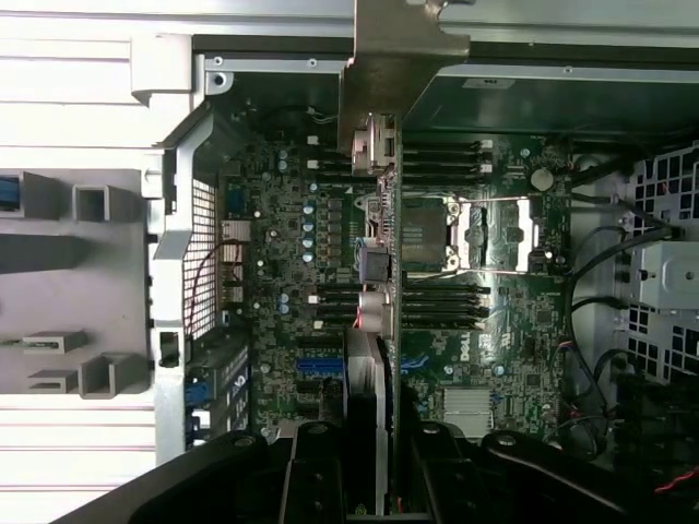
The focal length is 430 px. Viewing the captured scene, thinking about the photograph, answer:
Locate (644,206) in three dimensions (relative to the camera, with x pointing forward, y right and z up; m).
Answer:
(0.376, 0.262, 0.053)

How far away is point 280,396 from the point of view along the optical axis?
386mm

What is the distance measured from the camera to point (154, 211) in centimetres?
39.6

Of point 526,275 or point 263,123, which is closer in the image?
point 263,123

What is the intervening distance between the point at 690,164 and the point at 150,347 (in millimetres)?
483

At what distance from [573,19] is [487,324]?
0.951ft

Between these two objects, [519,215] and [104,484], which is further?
[104,484]

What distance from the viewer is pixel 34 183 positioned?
0.358 m

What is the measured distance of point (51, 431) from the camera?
0.403 m

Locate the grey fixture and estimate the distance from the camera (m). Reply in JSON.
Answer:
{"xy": [64, 274], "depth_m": 0.391}

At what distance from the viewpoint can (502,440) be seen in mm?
102

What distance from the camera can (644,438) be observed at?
12.61 inches

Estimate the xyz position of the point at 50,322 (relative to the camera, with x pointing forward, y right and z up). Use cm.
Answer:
(39.4, -27.6, -5.2)

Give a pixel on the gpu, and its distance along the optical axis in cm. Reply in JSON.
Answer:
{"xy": [367, 370], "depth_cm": 12.7}

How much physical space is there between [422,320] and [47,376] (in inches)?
13.19

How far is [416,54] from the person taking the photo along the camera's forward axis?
0.313 ft

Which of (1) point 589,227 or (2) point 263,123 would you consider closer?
(2) point 263,123

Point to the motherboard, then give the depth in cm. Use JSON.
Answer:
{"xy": [285, 240], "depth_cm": 37.8}

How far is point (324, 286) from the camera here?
373mm

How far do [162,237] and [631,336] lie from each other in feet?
1.312

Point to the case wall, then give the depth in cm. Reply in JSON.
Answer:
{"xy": [175, 251], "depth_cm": 23.3}
